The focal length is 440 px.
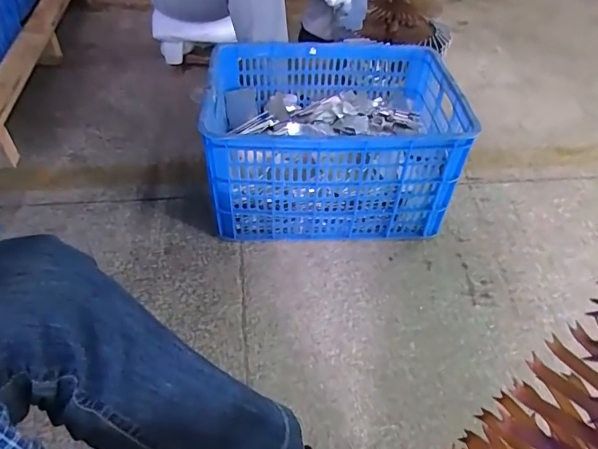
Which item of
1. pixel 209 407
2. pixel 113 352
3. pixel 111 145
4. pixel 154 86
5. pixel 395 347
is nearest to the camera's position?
pixel 113 352

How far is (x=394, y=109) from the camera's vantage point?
104.0cm

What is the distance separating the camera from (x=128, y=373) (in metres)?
0.36

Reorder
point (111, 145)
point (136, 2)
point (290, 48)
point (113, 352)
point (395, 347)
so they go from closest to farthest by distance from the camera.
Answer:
point (113, 352)
point (395, 347)
point (290, 48)
point (111, 145)
point (136, 2)

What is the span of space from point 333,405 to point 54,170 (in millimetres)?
786

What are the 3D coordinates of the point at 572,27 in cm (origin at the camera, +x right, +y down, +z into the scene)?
(110.0, -79.4, 177.9)

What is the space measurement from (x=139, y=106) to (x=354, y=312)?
846mm

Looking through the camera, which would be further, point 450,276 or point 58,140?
point 58,140

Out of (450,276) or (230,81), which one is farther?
(230,81)

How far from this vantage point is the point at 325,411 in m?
0.67

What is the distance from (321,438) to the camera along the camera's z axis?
648 millimetres

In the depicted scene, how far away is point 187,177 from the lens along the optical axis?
1026 millimetres

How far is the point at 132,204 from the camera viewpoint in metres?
0.95

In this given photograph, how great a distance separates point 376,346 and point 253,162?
375mm

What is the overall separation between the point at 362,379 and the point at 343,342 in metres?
0.07

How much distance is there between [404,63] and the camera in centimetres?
98.3

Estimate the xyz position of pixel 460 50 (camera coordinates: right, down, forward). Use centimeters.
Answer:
(54.9, -59.0, 150.2)

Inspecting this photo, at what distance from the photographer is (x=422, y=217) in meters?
0.88

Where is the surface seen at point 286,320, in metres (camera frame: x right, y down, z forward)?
(-0.021, 0.167, 0.772)

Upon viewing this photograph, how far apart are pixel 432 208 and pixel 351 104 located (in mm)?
338

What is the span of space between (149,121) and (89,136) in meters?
0.16

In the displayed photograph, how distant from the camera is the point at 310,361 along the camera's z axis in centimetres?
72.3

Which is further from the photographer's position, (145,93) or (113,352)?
(145,93)
